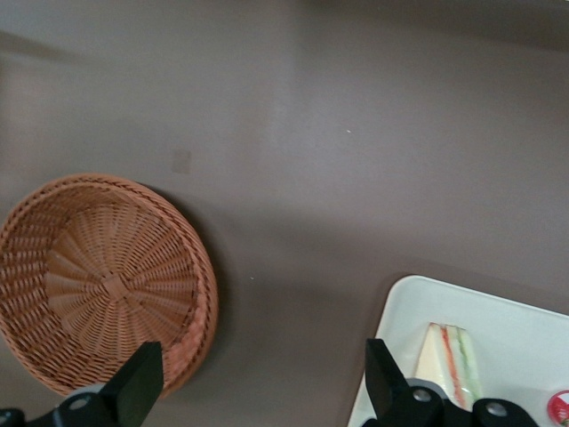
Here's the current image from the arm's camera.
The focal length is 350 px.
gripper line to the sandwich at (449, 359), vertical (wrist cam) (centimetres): 15.1 down
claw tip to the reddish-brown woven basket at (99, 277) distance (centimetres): 38.5
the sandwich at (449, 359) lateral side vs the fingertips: right
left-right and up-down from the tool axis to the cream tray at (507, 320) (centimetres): 28.6 right, then 11.6 down
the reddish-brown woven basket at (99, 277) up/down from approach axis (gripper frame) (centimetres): 7.5 down
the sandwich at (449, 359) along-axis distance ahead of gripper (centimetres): 21.6
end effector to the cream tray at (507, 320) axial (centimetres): 24.4
